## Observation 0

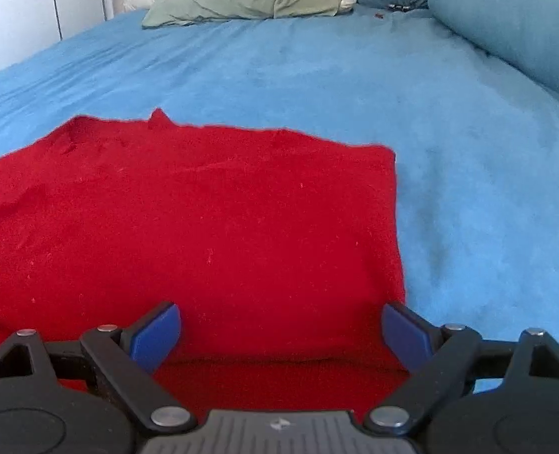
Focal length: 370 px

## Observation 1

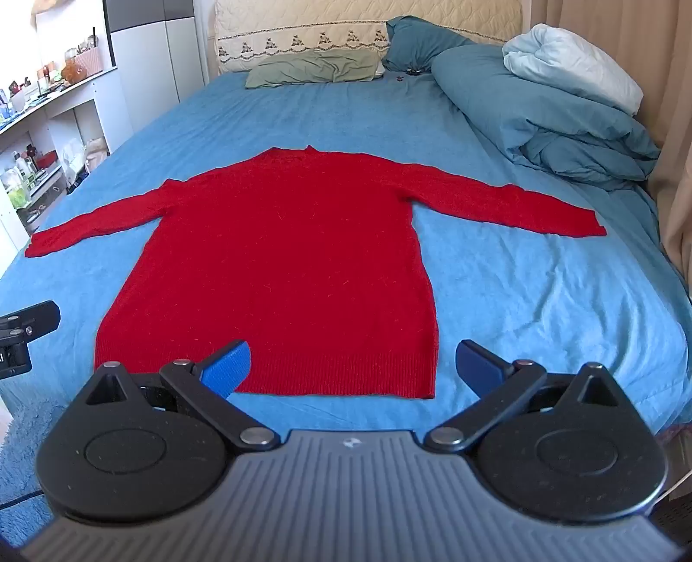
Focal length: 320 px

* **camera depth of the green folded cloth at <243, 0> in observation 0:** 38 in
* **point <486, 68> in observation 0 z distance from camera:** 19 in
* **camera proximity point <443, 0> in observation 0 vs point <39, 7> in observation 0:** Point <443, 0> in observation 0
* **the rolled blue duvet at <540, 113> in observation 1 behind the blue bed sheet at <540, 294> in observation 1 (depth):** 8 in
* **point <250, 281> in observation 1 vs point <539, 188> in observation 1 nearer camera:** Point <250, 281> in observation 1
